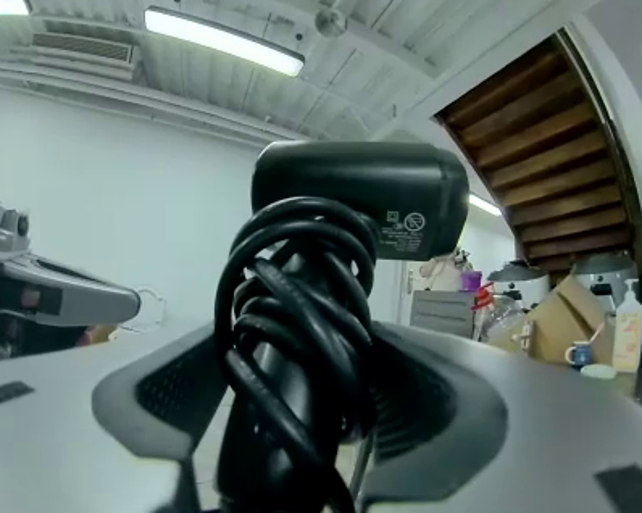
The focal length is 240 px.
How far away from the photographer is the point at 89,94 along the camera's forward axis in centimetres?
160.5

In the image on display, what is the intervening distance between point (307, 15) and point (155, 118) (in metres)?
1.933

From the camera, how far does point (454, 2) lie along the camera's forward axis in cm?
95.6

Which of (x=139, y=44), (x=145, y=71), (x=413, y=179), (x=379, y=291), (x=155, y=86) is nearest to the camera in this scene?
(x=413, y=179)

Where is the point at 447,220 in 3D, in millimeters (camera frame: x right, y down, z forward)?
(64, -16, 116)

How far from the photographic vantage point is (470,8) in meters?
0.971

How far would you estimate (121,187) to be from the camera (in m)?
1.932

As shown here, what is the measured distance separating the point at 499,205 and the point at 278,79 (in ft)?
8.555

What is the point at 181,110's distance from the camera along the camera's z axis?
1893mm

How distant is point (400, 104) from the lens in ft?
6.735

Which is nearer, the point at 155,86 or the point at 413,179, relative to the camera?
the point at 413,179

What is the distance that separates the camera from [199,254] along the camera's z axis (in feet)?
7.561

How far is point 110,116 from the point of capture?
5.880ft

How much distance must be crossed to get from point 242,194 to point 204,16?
5.696ft

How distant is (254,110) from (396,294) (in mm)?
2916

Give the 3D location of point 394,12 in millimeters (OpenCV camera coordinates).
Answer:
(550, -1611, 1116)

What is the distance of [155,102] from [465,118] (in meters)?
3.012

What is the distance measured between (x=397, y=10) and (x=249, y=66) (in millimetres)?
1355

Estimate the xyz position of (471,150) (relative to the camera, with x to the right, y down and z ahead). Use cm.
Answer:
(153.0, -98.4, 208.5)

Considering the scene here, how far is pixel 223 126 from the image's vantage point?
212.5cm

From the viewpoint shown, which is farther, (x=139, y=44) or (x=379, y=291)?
(x=379, y=291)

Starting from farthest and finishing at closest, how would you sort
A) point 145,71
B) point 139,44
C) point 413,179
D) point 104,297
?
point 145,71 > point 139,44 > point 104,297 > point 413,179
